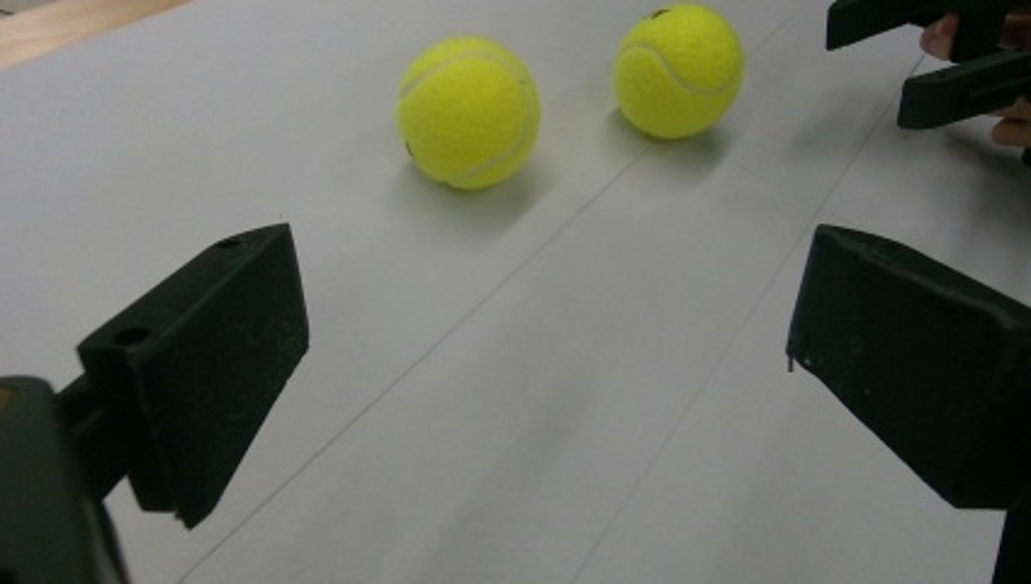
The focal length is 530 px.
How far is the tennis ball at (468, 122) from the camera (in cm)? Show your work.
Actual span ≈ 6.4 cm
Opposite edges: (468, 37), (468, 188)
Span in pixels = 188 − 37 = 151 px
Depth = focal length × actual span ÷ span in pixels = 530 × 6.4 ÷ 151 = 22.5 cm
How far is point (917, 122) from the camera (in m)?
0.23
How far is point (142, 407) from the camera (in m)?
0.06
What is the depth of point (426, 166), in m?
0.24
